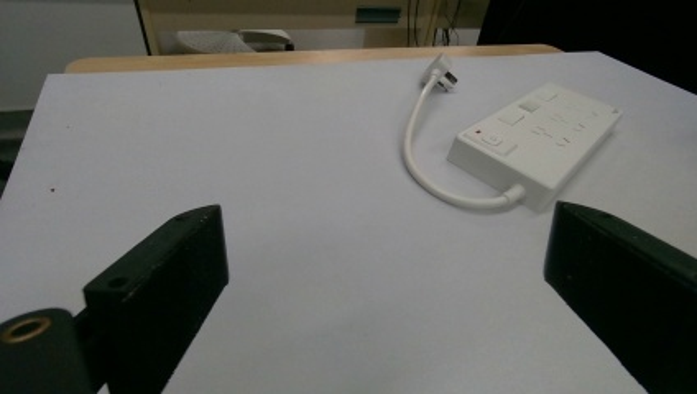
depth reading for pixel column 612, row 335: 7.6 centimeters.
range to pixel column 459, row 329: 19.0 centimeters.
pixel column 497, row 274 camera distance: 22.0 centimeters.
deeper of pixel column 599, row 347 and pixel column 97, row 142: Pixel column 97, row 142.
